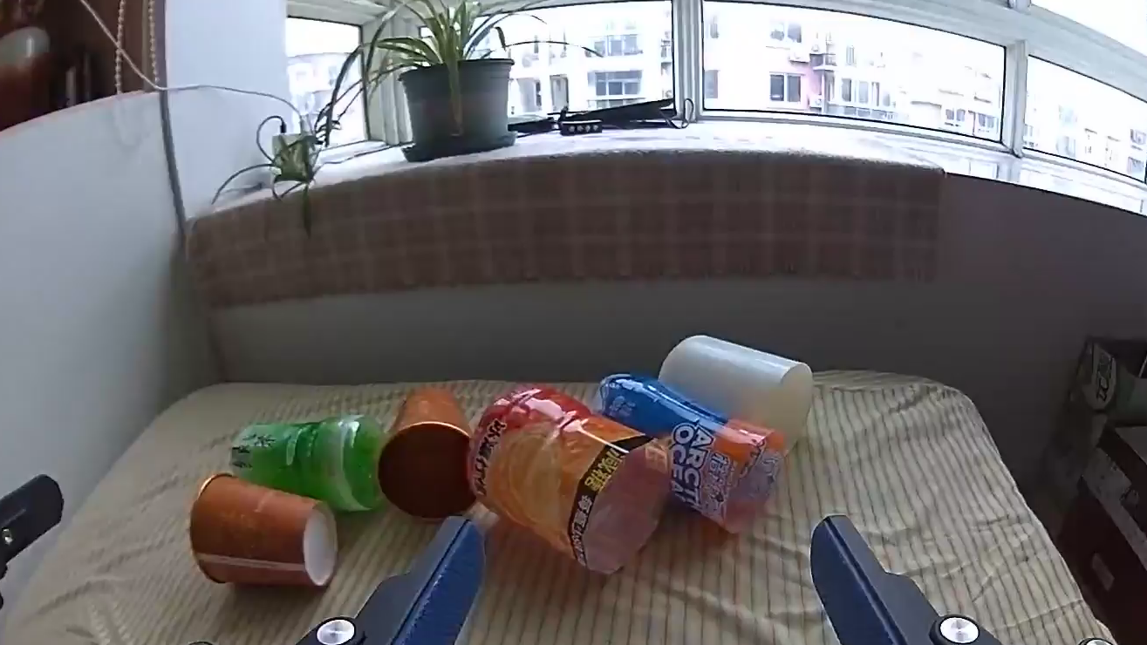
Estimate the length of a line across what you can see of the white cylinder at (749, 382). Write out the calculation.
Real span ≈ 10.8 cm
Edges: (676, 346), (809, 411)
Apparent span = √((809 - 676)² + (411 - 346)²) = 148 px
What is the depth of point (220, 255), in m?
0.528
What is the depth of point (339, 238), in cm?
52.7
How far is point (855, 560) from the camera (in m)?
0.086
